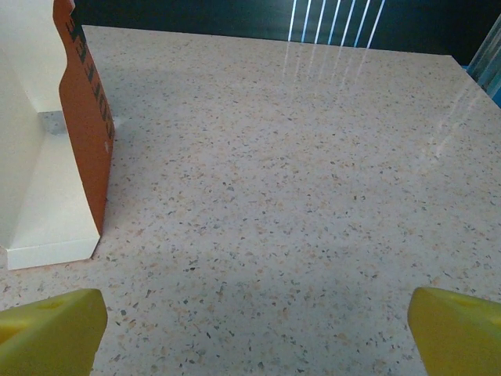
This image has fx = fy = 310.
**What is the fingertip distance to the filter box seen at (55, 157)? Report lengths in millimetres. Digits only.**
216

